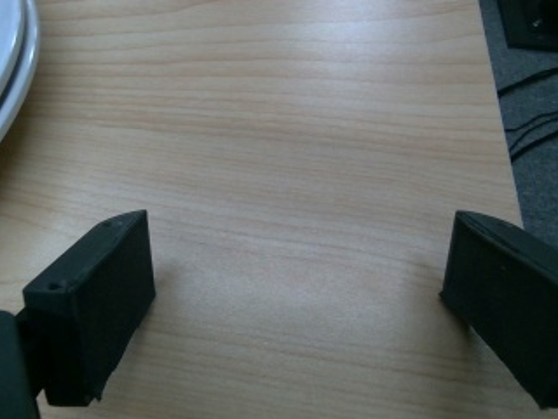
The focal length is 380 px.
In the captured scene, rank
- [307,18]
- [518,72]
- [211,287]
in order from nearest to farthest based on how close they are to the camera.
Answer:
[211,287], [307,18], [518,72]

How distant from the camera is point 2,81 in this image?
0.107m

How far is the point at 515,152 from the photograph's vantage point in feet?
3.397

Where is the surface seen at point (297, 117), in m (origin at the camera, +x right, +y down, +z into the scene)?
(0.006, -0.032, 0.134)

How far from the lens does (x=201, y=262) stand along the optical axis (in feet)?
0.354

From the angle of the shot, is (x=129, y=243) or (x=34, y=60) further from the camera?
(x=34, y=60)

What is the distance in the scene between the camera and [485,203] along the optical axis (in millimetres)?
119

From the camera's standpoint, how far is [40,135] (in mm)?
128

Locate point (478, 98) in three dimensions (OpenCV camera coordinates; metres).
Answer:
(0.073, -0.040, 0.140)

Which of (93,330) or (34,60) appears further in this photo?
(34,60)

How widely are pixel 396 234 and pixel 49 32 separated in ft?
0.521

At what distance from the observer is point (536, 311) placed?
0.213 ft

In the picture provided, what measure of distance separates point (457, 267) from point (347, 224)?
0.036 metres

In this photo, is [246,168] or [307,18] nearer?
[246,168]

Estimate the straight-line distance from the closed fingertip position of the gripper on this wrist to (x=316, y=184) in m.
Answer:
0.018

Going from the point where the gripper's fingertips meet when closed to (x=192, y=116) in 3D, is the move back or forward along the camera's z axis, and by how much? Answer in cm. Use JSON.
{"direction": "forward", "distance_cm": 2.1}

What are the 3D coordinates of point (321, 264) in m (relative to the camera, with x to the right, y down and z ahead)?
(0.012, 0.016, 0.109)

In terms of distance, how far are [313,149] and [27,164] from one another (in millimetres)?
95

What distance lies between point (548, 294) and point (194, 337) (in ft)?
0.254

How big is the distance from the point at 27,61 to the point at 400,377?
14.3cm

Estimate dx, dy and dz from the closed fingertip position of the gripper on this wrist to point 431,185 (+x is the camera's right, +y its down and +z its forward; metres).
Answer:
(0.043, -0.014, 0.009)

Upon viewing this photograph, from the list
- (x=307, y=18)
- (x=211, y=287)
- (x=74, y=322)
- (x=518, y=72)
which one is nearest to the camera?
(x=74, y=322)

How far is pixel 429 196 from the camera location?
0.393 feet

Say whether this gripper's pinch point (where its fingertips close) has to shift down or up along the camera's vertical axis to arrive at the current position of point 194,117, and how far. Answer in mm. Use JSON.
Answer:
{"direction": "up", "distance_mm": 39}

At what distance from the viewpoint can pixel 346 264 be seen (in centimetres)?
10.9

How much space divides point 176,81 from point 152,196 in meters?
0.050

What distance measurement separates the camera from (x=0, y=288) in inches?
4.05
